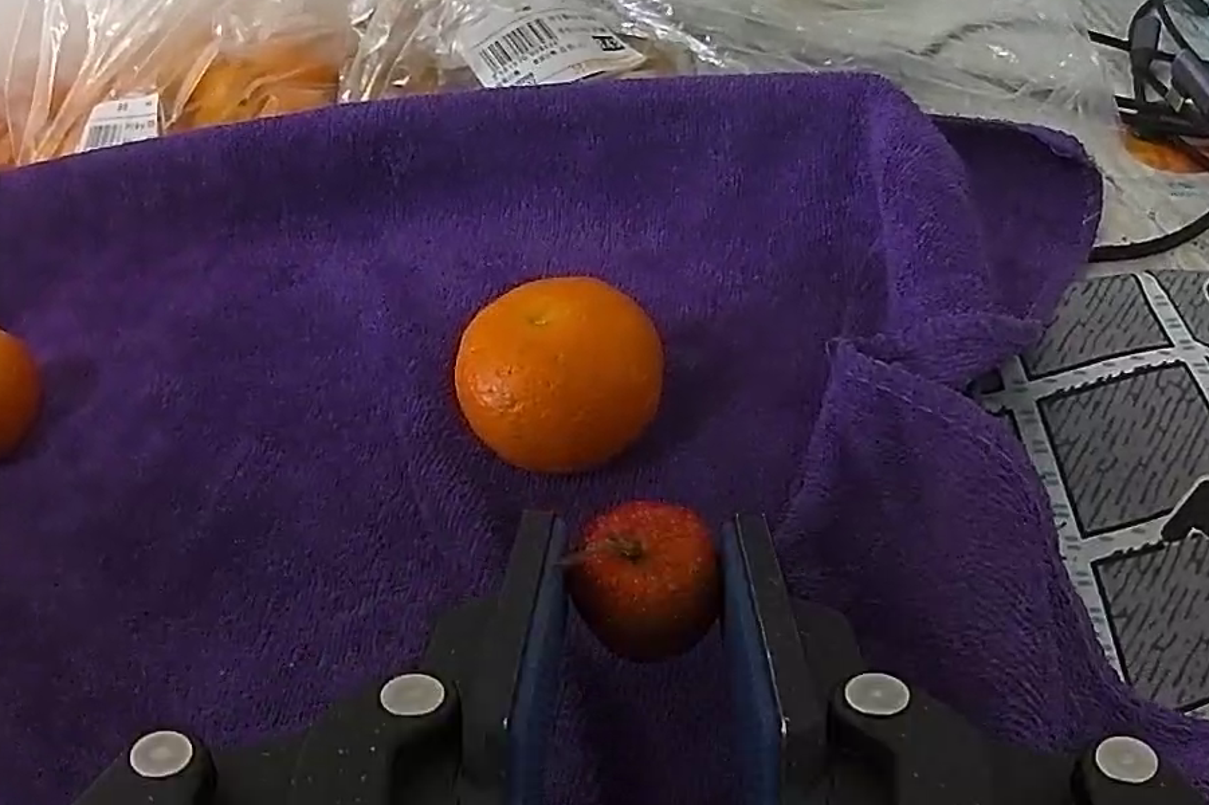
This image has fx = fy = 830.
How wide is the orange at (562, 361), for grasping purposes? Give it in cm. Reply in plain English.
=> roughly 4.0 cm
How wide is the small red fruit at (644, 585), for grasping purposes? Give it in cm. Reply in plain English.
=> roughly 2.1 cm
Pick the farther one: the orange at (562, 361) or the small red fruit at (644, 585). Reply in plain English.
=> The orange is the more distant one.
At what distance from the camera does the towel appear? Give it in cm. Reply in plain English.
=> I'd say 16.2 cm.
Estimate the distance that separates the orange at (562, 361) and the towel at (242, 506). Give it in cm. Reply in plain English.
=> I get 8.1 cm.
